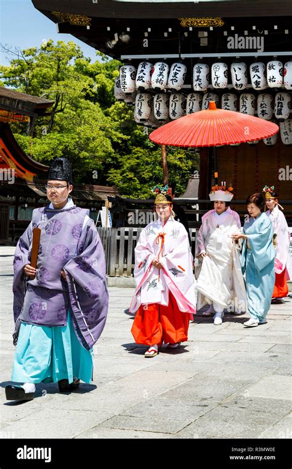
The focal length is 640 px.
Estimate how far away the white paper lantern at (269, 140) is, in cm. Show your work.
Endpoints: (263, 142), (277, 136)
True size ≈ 35.7 cm
Size in the image = sqrt((277 - 263)^2 + (142 - 136)^2) = 15 px
Depth = focal length * true size / size in the image = 640 * 35.7 / 15 = 1523.2 cm
